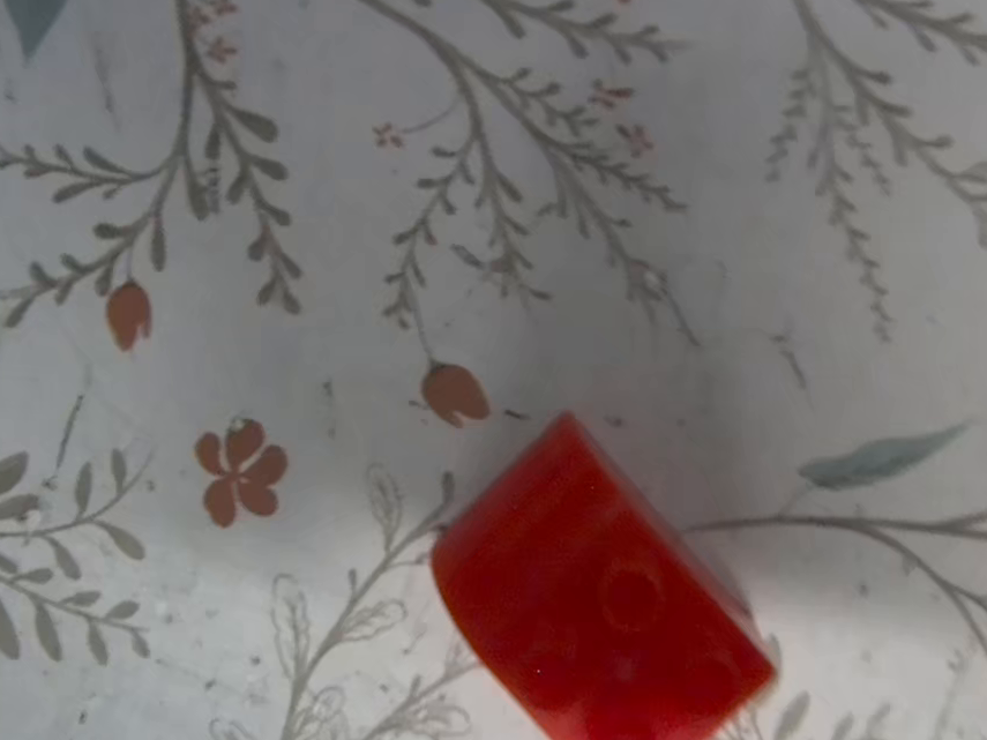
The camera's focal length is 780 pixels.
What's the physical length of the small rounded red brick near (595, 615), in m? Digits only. 0.049
